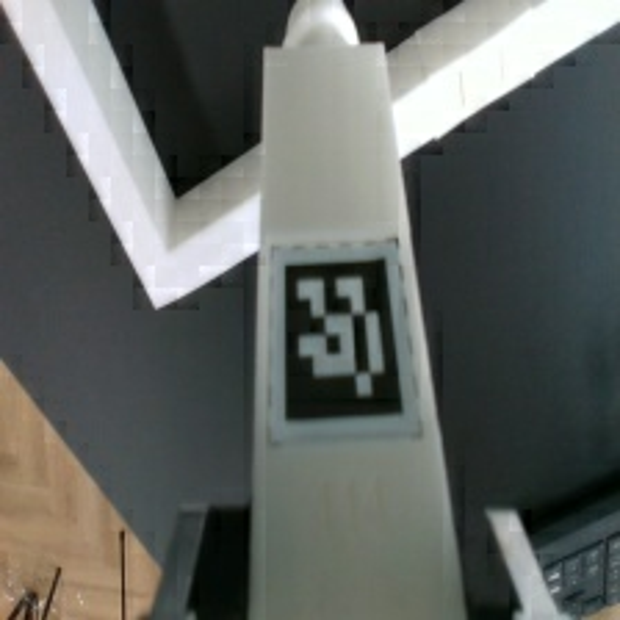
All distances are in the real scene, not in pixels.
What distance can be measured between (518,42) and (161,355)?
10.08 inches

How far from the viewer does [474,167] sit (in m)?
0.28

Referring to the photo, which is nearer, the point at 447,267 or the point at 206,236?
the point at 206,236

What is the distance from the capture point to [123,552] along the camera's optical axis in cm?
190.5

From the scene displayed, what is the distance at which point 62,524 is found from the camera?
6.014 ft

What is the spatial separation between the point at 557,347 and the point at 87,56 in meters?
0.34

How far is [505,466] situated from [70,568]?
207.8 cm

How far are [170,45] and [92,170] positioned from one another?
0.06m

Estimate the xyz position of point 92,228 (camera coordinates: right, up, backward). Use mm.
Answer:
(-140, 27, -277)

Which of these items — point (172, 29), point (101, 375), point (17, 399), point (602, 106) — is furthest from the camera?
point (17, 399)

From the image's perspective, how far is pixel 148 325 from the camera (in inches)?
12.24

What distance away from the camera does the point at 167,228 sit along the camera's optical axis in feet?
0.84

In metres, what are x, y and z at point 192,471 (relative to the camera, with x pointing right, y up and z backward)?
(-0.105, -0.081, -0.377)

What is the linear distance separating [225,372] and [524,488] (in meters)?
0.29

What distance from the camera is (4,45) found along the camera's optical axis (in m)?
0.23

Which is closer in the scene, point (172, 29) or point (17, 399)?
point (172, 29)

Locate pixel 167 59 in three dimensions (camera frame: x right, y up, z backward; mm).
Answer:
(-80, 75, -239)

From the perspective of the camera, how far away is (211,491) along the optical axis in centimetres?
38.9

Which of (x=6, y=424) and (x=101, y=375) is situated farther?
(x=6, y=424)

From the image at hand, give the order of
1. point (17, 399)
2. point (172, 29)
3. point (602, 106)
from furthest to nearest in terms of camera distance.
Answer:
point (17, 399) > point (602, 106) > point (172, 29)

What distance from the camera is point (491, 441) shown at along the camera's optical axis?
0.39 meters

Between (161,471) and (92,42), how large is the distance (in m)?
0.22

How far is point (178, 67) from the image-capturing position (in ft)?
0.79
